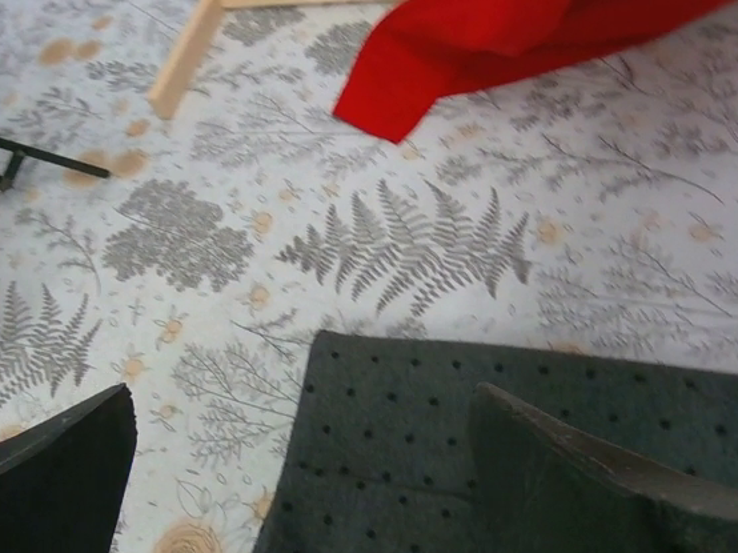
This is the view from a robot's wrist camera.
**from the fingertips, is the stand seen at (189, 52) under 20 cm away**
No.

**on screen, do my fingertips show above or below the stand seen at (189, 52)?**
Below.

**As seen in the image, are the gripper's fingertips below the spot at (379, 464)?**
No.

